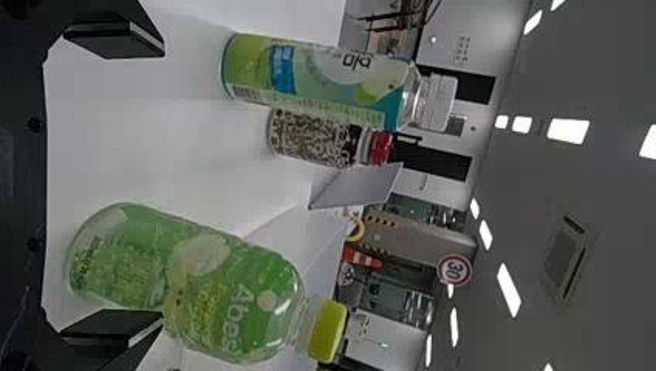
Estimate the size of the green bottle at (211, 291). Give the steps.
Physical size ≈ 15.1 cm
Edge pixels: (72, 245), (340, 335)
Size in pixels = √((340 - 72)² + (335 - 245)²) = 283 px
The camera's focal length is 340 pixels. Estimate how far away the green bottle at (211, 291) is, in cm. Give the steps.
Depth = focal length · physical size / size in pixels = 340 · 15.1 / 283 = 18.1 cm
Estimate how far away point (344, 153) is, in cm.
36.0
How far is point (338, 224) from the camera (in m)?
0.486
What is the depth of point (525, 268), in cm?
442.4
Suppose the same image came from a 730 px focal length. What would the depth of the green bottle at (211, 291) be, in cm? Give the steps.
Depth = focal length · physical size / size in pixels = 730 · 15.1 / 283 = 39.0 cm
